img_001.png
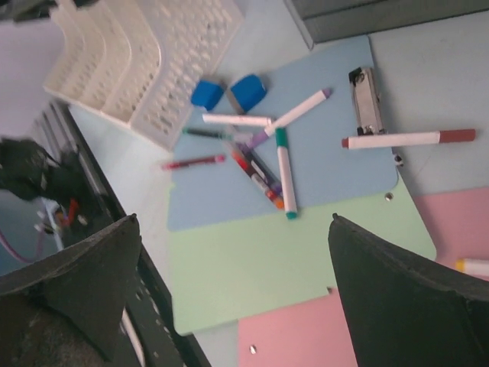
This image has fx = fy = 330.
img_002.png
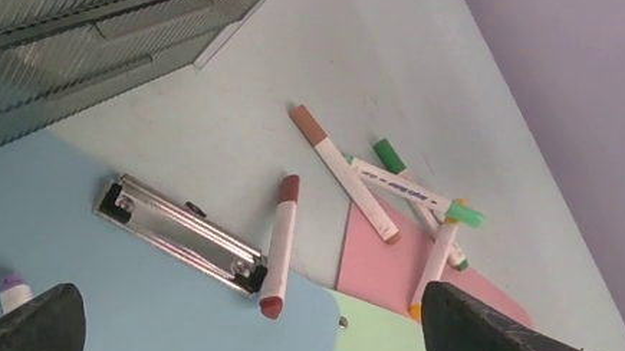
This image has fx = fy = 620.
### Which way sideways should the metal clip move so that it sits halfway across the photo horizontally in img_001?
left

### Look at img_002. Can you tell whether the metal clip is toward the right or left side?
left

